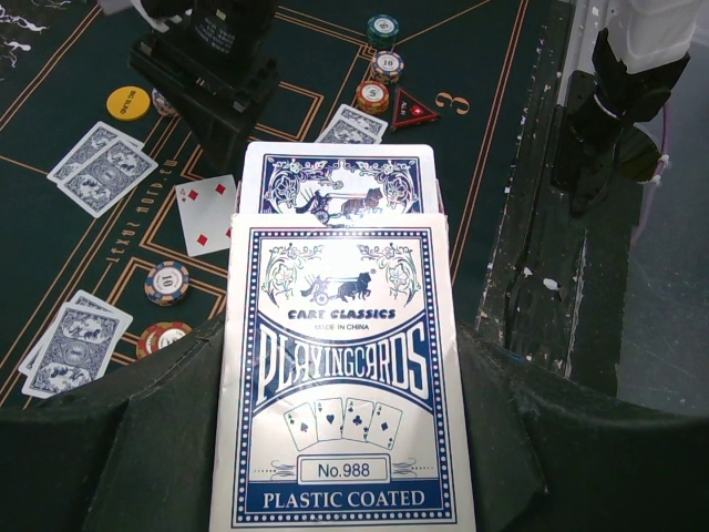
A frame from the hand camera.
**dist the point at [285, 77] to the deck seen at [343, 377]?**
51.5 centimetres

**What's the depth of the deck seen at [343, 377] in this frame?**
11.4 centimetres

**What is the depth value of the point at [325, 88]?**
54.5 centimetres

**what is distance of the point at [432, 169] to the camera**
14.4 centimetres

